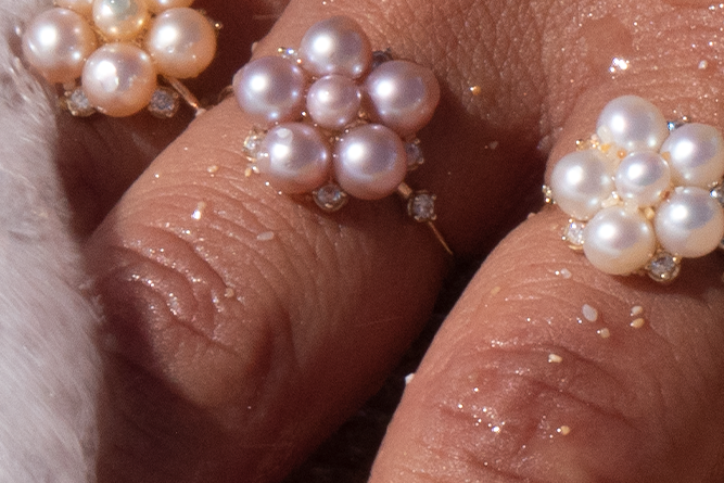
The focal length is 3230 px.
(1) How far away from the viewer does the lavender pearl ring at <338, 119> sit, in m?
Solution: around 0.197m
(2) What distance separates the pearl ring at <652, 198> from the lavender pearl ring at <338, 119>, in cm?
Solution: around 2.0cm
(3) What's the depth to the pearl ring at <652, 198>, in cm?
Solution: around 19.3cm
